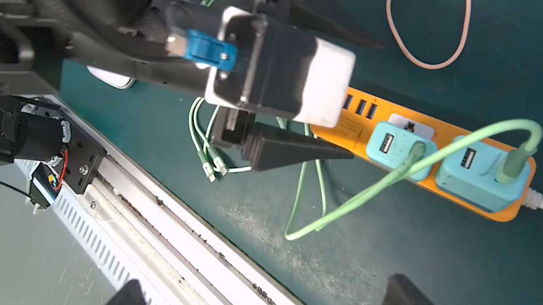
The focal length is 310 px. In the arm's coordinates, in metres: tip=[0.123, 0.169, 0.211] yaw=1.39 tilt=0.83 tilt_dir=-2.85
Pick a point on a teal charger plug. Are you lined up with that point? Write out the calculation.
Teal charger plug: at (467, 171)
Going straight down, the gripper lands at: (363, 244)
Gap right in the image ≈ 0.075 m
Gap up in the image ≈ 0.048 m
Image right, in the arm's axes = (cos(yaw), sin(yaw)) = (cos(1.39), sin(1.39)) = (0.180, 0.984)
Image up, in the arm's axes = (-sin(yaw), cos(yaw)) = (-0.984, 0.180)
Move = gap right · image right + gap up · image up = 0.075 · (0.180, 0.984) + 0.048 · (-0.984, 0.180) = (-0.034, 0.082) m
Target = tip + move = (0.123, 0.169) + (-0.034, 0.082) = (0.089, 0.251) m
Distance to move = √((-0.034)² + 0.082²) = 0.089 m
Lined up (within 0.02 m)? 0.089 ≥ 0.02, so no
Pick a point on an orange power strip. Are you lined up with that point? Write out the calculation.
Orange power strip: at (369, 109)
Going straight down, the gripper lands at: (363, 244)
Gap right in the image ≈ 0.019 m
Gap up in the image ≈ 0.102 m
Image right, in the arm's axes = (cos(yaw), sin(yaw)) = (cos(1.39), sin(1.39)) = (0.180, 0.984)
Image up, in the arm's axes = (-sin(yaw), cos(yaw)) = (-0.984, 0.180)
Move = gap right · image right + gap up · image up = 0.019 · (0.180, 0.984) + 0.102 · (-0.984, 0.180) = (-0.097, 0.037) m
Target = tip + move = (0.123, 0.169) + (-0.097, 0.037) = (0.026, 0.206) m
Distance to move = √((-0.097)² + 0.037²) = 0.104 m
Lined up (within 0.02 m)? 0.104 ≥ 0.02, so no
